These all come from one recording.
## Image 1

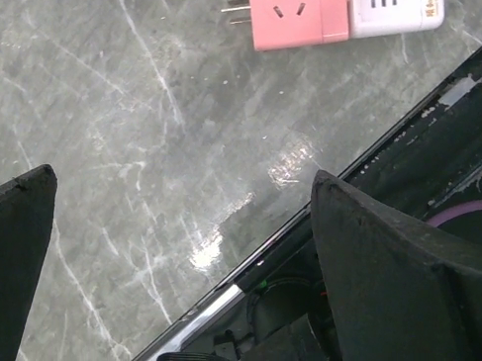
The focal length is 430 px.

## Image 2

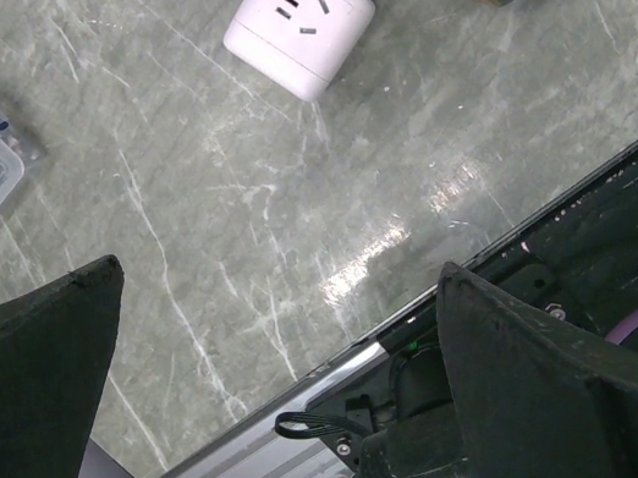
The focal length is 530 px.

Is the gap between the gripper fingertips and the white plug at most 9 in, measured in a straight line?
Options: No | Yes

Yes

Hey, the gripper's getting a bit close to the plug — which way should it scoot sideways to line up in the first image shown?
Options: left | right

right

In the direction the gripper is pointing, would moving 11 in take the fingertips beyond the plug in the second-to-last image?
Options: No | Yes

Yes

